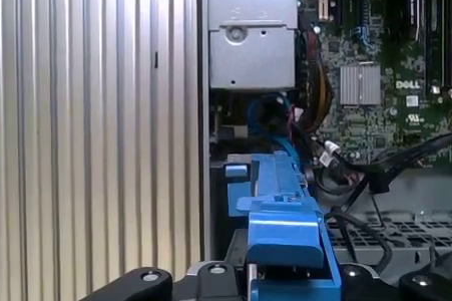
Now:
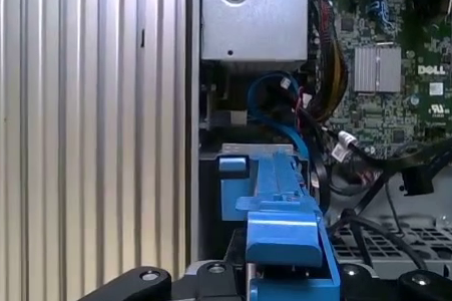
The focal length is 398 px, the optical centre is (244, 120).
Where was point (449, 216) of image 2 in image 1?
[426, 211]
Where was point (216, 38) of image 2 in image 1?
[222, 71]
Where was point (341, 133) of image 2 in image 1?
[326, 143]
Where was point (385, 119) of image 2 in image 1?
[368, 128]
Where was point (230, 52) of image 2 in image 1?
[232, 82]
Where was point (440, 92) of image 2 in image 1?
[415, 104]
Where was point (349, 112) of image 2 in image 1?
[336, 123]
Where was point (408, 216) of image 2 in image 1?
[390, 211]
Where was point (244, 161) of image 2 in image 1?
[245, 167]
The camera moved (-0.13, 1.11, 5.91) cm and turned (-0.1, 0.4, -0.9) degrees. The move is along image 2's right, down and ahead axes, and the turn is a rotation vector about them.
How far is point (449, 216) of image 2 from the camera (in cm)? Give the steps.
Same point in image 1: (426, 211)
Lens distortion: small
With the camera's turn undone = (426, 211) rotated by (0.1, -0.4, 0.9) degrees = (421, 213)
Shift in x = 421 - 449 = -28 px
Pixels from centre = 421 - 244 = 177 px
Depth = (focal length * move right - pixels from centre * move ahead) / shift = (398 * (-0.13) - 177 * 5.91) / (-28) = (-51.74 - 1046.07) / (-28) = -1097.81 / (-28) = 39.2 cm
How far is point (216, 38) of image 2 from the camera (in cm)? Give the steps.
Same point in image 1: (222, 71)
Lens distortion: small
With the camera's turn undone = (222, 71) rotated by (0.1, -0.4, 0.9) degrees = (220, 70)
Shift in y = 70 - 38 = 32 px
Pixels from centre = 70 - 120 = -50 px
Depth = (focal length * move down - pixels from centre * move ahead) / shift = (398 * 1.11 - (-50) * 5.91) / 32 = (441.78 - (-295.5)) / 32 = 737.28 / 32 = 23.0 cm
